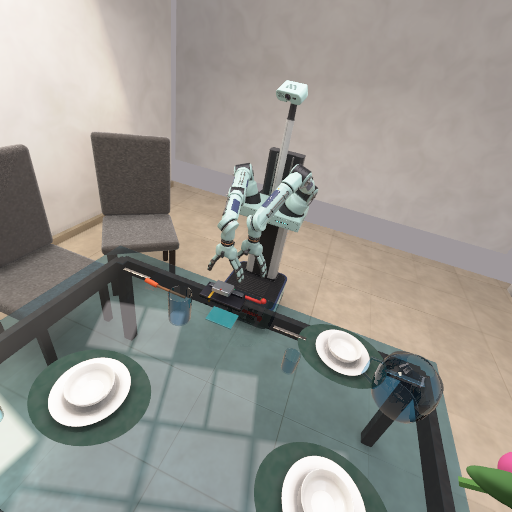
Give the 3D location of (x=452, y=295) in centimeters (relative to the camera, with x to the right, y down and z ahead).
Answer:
(227.9, 45.8, 331.6)

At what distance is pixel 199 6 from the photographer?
430.4cm

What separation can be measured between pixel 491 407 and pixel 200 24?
585.3cm

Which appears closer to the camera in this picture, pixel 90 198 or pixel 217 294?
pixel 217 294

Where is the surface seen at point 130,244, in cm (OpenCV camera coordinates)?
(-97.7, -9.0, 222.7)

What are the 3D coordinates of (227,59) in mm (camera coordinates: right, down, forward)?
(-451, -3107, 4522)

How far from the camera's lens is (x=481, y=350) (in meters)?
2.65

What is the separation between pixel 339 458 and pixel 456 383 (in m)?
1.87

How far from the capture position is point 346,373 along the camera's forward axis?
126.5cm

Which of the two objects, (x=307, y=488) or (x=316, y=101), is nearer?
(x=307, y=488)

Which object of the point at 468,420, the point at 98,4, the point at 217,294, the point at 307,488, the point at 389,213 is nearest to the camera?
the point at 307,488

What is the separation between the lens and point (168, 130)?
13.361 ft

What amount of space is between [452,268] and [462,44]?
2815 mm

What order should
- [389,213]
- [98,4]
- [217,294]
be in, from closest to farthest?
[217,294]
[98,4]
[389,213]

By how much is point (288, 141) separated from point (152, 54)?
261.6cm

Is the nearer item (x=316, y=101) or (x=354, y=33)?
(x=354, y=33)

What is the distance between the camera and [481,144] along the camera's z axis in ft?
13.02

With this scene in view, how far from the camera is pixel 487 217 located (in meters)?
4.37

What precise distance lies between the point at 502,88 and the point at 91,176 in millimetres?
5089

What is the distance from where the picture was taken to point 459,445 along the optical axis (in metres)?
1.88

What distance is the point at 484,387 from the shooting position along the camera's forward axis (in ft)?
7.55

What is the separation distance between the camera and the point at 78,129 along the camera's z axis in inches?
108.80

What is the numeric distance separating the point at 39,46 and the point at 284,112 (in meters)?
3.28
